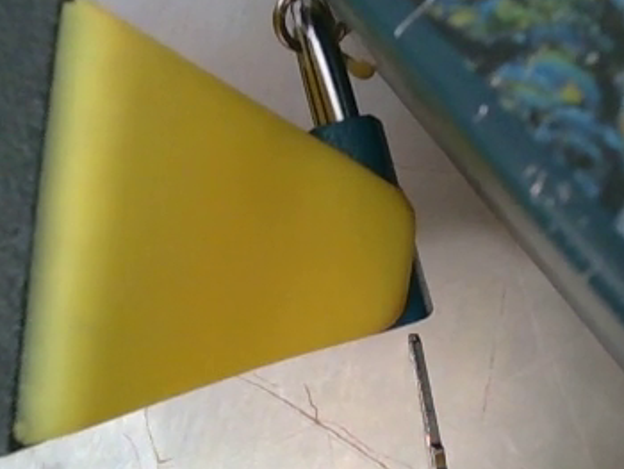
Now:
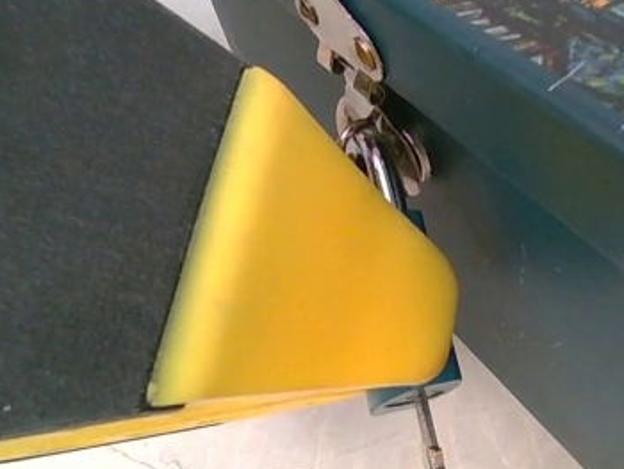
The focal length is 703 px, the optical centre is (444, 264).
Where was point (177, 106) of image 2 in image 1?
moved
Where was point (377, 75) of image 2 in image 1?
moved
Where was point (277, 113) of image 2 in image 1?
moved
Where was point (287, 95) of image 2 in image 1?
moved
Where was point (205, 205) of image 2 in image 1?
moved
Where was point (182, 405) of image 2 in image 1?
moved
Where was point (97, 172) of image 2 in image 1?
moved
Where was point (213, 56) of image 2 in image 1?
moved
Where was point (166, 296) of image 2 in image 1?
moved
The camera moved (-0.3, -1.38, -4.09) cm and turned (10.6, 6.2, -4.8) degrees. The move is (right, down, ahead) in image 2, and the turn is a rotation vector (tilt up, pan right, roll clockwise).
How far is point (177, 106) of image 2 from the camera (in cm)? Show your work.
Match in image 1: it moved, so can't triangulate
Depth by eye ≈ 6.9 cm
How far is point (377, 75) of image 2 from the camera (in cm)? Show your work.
Match in image 1: it moved, so can't triangulate
Depth by eye ≈ 10.2 cm
